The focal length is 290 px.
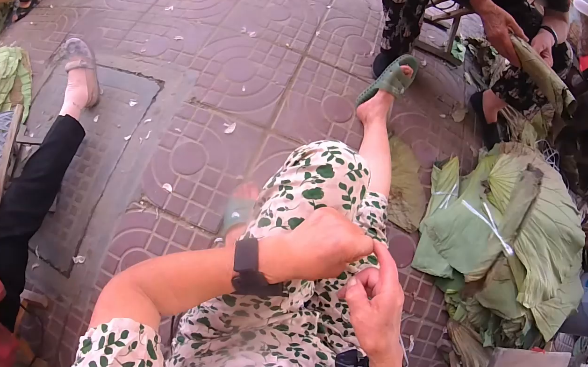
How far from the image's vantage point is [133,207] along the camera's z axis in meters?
0.655

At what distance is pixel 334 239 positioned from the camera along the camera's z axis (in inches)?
12.45

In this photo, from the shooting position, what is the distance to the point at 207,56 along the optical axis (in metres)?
0.822

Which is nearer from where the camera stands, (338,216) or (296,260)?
(296,260)

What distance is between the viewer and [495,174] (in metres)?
0.734

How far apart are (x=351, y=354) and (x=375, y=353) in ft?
0.201

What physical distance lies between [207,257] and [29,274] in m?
0.751

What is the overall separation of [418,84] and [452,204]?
47.7cm

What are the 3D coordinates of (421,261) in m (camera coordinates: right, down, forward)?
(0.378, 0.215, 0.762)

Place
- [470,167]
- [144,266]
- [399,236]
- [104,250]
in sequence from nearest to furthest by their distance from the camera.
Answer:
1. [144,266]
2. [104,250]
3. [399,236]
4. [470,167]

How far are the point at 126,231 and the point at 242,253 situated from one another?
0.495 meters

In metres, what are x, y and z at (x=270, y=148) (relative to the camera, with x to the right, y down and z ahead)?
(-0.061, -0.092, 0.763)

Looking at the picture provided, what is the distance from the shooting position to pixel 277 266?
30.4 centimetres

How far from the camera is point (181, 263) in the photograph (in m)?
0.283

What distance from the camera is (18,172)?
63.0cm

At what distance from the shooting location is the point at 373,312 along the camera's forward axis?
0.289 m

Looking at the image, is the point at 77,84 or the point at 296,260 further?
the point at 77,84

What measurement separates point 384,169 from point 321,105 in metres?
0.288

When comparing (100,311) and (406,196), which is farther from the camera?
(406,196)

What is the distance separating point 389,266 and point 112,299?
0.987 feet

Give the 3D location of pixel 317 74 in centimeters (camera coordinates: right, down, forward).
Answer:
(8.3, -34.8, 87.8)

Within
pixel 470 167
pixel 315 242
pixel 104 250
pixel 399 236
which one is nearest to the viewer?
pixel 315 242

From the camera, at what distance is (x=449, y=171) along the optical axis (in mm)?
814
